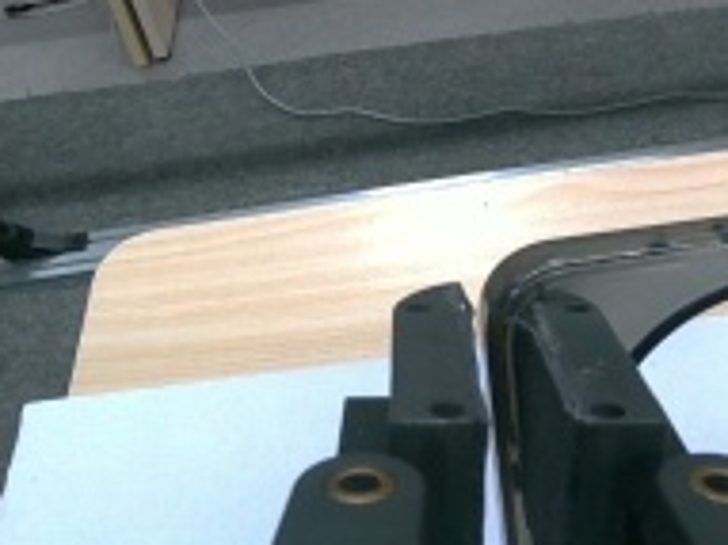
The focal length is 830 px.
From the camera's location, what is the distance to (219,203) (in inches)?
52.60

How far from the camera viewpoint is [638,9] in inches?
59.17

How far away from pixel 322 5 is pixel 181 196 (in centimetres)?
56.2

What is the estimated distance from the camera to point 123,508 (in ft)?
0.817

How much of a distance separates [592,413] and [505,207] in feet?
0.889

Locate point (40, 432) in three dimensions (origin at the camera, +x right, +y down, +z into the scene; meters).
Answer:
(-0.104, 0.052, 0.272)

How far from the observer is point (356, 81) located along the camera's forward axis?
149.0 cm

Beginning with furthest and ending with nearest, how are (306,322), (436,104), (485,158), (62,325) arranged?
(436,104), (485,158), (62,325), (306,322)

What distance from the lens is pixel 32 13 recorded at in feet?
5.992

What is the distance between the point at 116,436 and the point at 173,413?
1.9 centimetres

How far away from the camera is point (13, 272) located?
1.266 meters

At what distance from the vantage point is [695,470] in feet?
0.231

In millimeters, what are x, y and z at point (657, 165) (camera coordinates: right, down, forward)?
(124, -45, 342)

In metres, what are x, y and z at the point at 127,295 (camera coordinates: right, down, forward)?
(-0.093, 0.009, 0.337)

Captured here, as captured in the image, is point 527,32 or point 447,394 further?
point 527,32

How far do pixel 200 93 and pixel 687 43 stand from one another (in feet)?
2.860

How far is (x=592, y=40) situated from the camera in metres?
1.466

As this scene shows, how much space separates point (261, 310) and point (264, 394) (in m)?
0.058

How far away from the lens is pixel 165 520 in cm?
24.4

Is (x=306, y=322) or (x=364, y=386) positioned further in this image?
(x=306, y=322)

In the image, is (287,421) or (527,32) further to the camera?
(527,32)

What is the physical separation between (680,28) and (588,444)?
1.547 meters

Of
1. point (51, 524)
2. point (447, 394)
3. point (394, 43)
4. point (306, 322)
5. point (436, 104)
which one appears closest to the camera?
point (447, 394)
